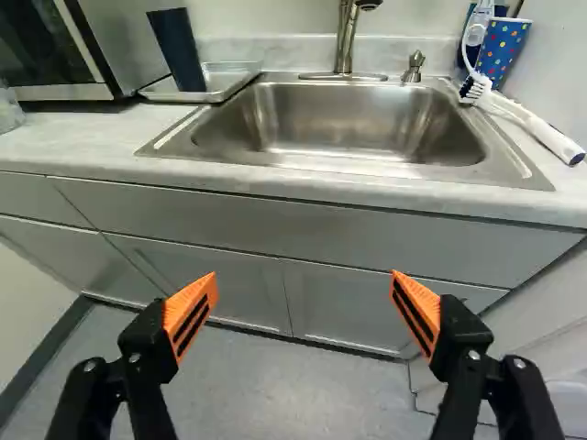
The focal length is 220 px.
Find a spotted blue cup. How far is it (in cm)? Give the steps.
Location: (503, 48)
Edges: (482, 44), (518, 56)
Apparent size = √((518 - 482)² + (56 - 44)²) = 38 px
Actual size ≈ 8.8 cm
Depth = focal length · actual size / apparent size = 220 · 8.8 / 38 = 50.9 cm
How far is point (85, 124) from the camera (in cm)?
47.2
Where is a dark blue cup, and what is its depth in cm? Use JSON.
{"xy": [176, 51], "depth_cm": 49.9}
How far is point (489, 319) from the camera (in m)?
0.483
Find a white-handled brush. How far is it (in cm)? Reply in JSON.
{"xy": [542, 133], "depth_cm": 35.3}
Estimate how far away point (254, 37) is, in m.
0.681
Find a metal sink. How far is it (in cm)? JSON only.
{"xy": [344, 123], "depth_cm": 68.4}
